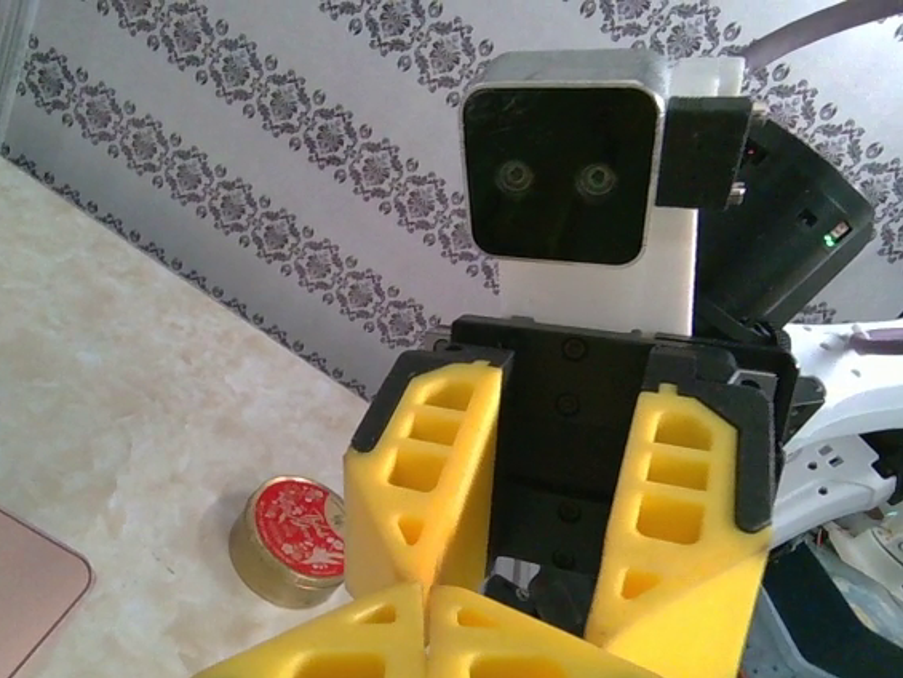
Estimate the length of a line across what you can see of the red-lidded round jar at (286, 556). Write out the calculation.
True span ≈ 10.0 cm
Edges: (286, 477), (286, 606)
Span in the image = 606 - 477 = 129 px
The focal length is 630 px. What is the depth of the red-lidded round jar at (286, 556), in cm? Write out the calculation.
Depth = focal length · true span / span in the image = 630 · 10.0 / 129 = 48.8 cm
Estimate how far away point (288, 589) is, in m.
0.455
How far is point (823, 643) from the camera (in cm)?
69.7
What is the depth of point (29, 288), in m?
0.554
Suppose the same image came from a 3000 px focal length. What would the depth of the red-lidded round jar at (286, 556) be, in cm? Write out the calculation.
Depth = focal length · true span / span in the image = 3000 · 10.0 / 129 = 232.6 cm
